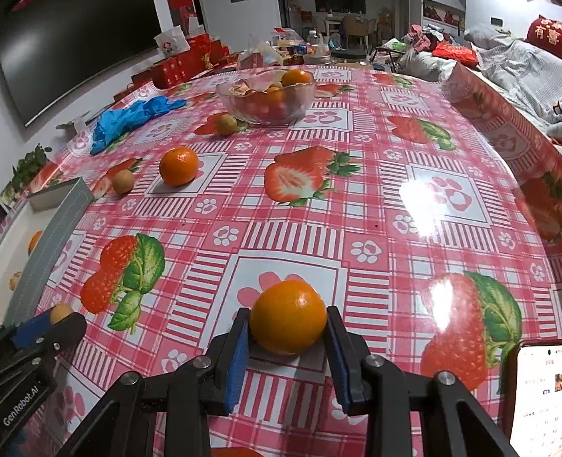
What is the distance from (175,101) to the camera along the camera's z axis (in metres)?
0.420

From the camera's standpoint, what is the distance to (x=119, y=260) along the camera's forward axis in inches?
6.73

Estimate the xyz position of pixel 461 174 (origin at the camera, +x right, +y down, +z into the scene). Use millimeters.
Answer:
(178, -58, 193)

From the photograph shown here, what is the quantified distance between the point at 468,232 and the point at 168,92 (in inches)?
26.88

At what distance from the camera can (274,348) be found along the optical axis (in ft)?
0.319

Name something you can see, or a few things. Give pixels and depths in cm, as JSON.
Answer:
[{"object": "mandarin", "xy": [288, 316], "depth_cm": 9.4}]

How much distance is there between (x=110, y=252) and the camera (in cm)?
17.9

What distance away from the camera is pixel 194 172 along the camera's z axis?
0.220m

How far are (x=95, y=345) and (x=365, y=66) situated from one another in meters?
0.769

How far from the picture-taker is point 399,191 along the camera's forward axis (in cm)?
18.4

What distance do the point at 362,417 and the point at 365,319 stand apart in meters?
0.053

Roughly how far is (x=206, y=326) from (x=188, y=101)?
18.06 inches

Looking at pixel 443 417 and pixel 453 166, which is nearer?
pixel 443 417

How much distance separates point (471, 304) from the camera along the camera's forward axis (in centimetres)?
11.3

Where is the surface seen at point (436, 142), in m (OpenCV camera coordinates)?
(0.178, -0.105, 0.234)

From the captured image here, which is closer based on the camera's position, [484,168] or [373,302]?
[373,302]

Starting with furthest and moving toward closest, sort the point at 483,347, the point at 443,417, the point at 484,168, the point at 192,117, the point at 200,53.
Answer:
1. the point at 200,53
2. the point at 192,117
3. the point at 484,168
4. the point at 483,347
5. the point at 443,417

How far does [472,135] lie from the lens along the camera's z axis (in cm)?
24.6
